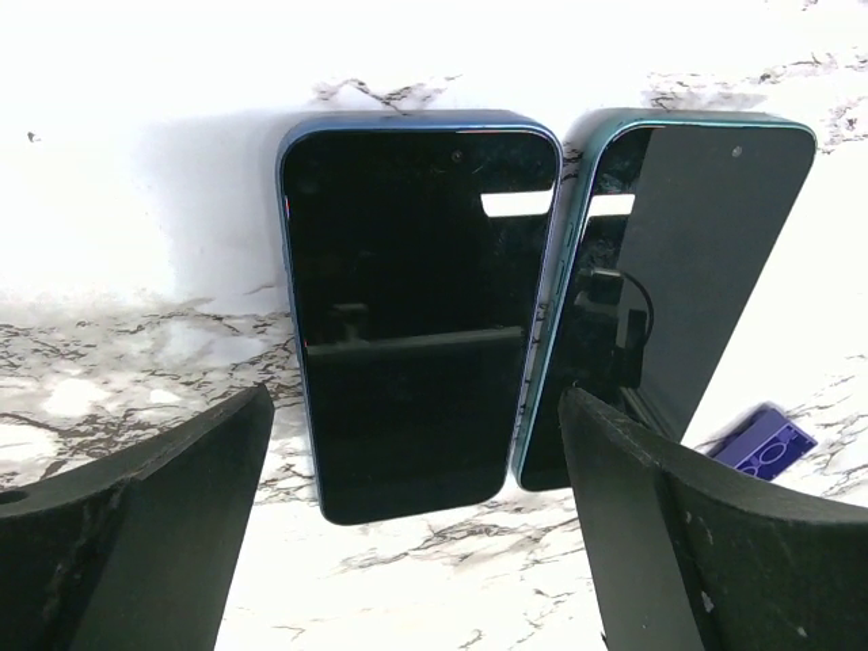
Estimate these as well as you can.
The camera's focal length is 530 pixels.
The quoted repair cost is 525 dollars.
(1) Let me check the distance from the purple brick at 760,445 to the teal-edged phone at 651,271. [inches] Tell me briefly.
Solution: Roughly 4.6 in.
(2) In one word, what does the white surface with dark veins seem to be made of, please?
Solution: Marble
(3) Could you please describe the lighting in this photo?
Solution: The lighting is very bright, with parts of the white surface looking washed out.
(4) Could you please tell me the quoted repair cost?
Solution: 525 dollars
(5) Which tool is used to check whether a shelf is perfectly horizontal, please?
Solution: A spirit level
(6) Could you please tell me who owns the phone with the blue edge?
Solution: I can't tell from the photo.
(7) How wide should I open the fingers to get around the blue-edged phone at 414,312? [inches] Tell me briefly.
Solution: The blue-edged phone at 414,312: about 2.7 in.
